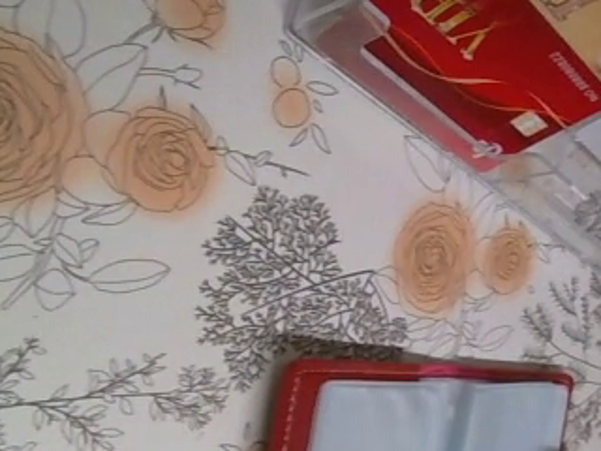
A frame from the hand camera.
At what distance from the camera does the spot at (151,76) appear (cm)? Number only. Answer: 19.2
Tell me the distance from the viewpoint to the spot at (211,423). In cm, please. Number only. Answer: 20.8
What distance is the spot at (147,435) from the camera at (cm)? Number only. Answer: 19.7
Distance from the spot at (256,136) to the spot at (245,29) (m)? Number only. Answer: 0.029
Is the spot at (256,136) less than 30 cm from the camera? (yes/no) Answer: yes
